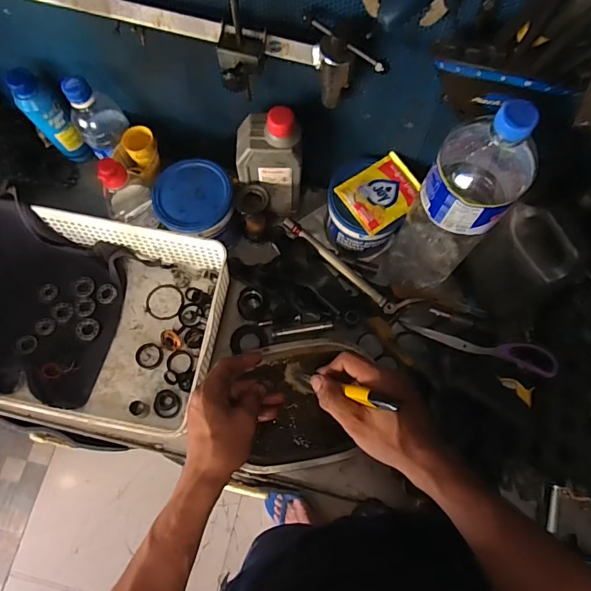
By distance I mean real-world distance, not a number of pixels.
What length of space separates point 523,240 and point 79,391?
56.4 cm

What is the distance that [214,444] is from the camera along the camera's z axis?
16.49 inches

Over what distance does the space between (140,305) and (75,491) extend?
1.030 m

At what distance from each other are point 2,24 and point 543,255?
66.8 centimetres

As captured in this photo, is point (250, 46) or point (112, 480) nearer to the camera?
point (250, 46)

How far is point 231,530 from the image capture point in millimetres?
1267

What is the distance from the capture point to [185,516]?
1.278ft

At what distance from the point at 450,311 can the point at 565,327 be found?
142 mm

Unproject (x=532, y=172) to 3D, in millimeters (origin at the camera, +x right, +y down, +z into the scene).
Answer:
(220, -112, 420)

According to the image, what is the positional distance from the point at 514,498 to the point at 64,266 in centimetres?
66.9

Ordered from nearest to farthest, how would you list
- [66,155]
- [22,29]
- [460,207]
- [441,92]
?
[460,207] < [441,92] < [22,29] < [66,155]

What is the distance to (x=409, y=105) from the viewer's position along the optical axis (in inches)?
20.06

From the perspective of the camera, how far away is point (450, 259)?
63.0 cm

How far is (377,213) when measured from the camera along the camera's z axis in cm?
56.3

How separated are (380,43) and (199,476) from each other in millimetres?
450

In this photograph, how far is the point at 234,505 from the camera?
4.221 ft

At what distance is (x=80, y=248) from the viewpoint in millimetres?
631

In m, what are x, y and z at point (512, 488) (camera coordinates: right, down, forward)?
(0.272, 0.243, 0.541)

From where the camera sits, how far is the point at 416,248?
61.6cm

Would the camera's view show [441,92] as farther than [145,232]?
No

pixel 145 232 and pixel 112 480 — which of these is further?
pixel 112 480

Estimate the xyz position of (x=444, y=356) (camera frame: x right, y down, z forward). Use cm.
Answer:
(19.1, 8.1, 56.5)

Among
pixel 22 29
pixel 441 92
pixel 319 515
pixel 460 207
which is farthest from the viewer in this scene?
pixel 319 515
